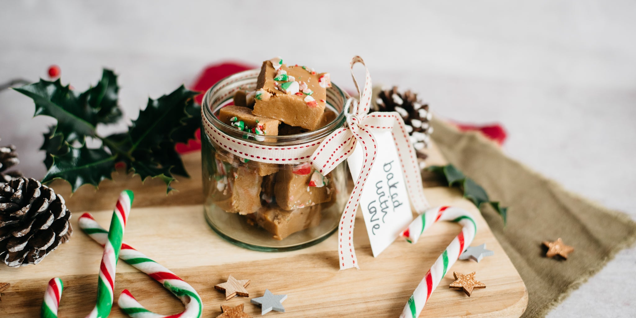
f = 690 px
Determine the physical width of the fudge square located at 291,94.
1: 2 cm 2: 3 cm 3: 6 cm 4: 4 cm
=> 4
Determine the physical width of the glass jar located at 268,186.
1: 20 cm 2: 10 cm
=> 2
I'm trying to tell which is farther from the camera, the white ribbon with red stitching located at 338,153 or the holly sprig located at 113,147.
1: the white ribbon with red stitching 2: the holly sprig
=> 2
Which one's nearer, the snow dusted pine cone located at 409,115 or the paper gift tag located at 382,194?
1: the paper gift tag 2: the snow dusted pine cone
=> 1
